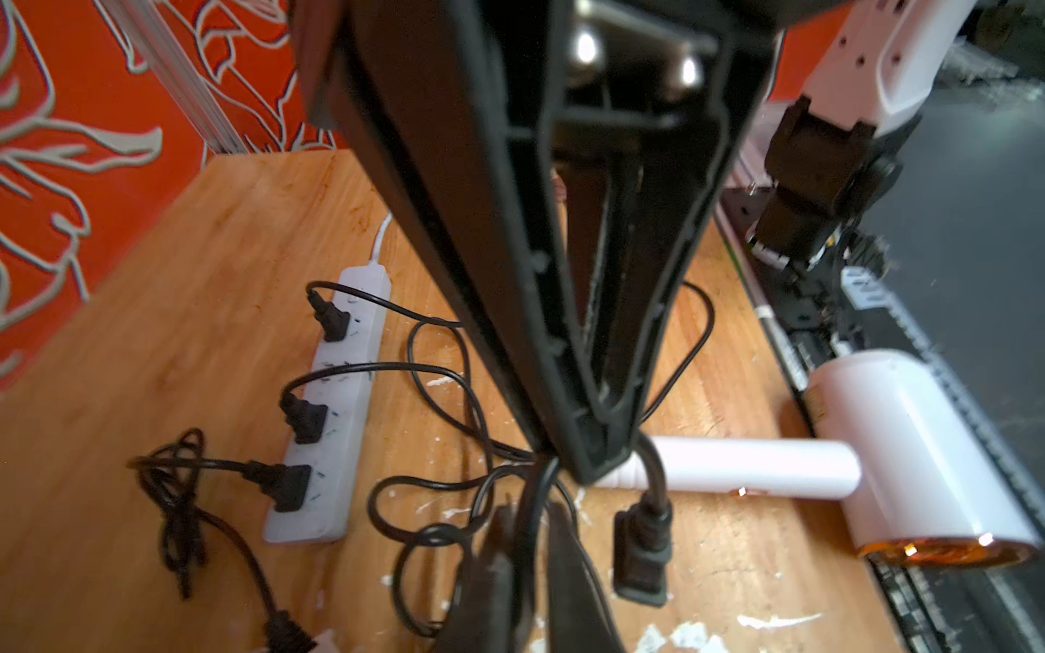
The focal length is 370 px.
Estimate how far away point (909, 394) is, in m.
0.226
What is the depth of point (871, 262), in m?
0.364
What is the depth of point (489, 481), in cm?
26.5
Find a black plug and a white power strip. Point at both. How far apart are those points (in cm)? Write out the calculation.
Black plug: pixel (306, 416), depth ≈ 26.1 cm
White power strip: pixel (317, 522), depth ≈ 24.2 cm
Gap in the image plane ≈ 6.4 cm
Depth gap = 26.1 - 24.2 = 1.9 cm
Total distance = √(gap in the image plane² + depth gap²) = √(6.4² + 1.9²) = 6.7 cm
